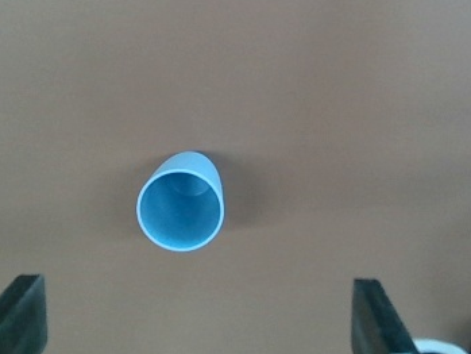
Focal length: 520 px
(1) Does the sky-blue cup at (178, 206) lie on the left-hand or right-hand side of the gripper?
Solution: left
(2) how far ahead of the gripper tips is the sky-blue cup at (178, 206) along its axis
(in mm) No need to be exact. Just the number.
Solution: 373
